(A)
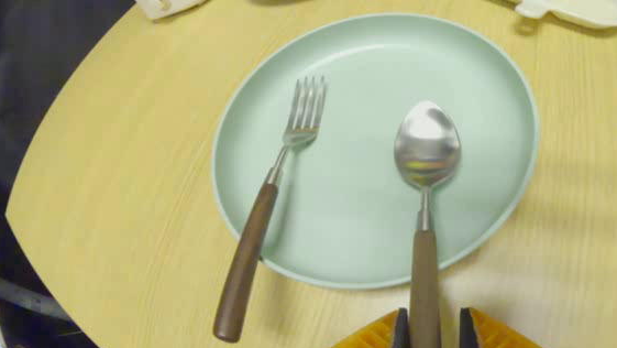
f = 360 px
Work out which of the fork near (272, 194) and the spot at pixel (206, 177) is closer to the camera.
fork near (272, 194)

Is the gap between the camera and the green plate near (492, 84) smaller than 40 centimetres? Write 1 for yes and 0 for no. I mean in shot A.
1

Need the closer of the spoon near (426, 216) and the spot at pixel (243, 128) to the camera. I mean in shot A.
spoon near (426, 216)

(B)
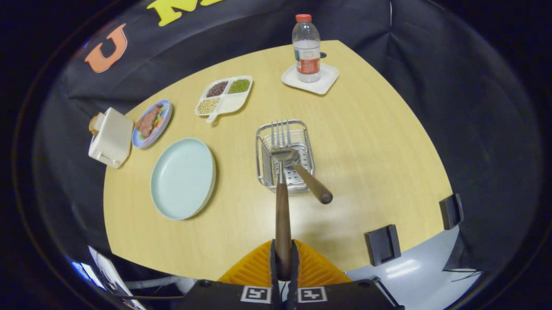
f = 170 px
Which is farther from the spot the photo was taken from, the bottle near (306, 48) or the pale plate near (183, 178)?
pale plate

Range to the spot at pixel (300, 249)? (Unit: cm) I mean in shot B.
10.7

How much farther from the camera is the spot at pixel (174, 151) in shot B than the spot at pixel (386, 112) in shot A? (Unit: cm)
15.9

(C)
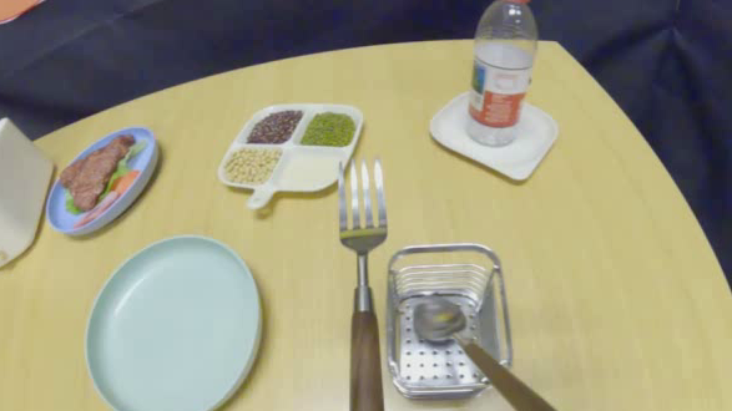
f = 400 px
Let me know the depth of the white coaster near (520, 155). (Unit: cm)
43.1

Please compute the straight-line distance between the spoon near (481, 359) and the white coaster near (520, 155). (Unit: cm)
31.2

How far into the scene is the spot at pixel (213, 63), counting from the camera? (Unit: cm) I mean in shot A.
33.3

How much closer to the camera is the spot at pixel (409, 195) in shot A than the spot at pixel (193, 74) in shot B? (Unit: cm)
41.1

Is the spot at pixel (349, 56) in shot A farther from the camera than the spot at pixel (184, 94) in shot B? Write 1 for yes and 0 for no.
0

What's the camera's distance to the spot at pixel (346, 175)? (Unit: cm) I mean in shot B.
28.5

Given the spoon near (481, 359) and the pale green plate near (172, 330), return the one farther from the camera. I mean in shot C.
pale green plate

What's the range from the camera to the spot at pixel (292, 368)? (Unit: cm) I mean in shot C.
30.7

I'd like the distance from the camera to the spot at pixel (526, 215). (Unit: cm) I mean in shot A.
16.6

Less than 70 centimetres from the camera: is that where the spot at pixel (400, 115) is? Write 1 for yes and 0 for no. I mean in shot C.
1

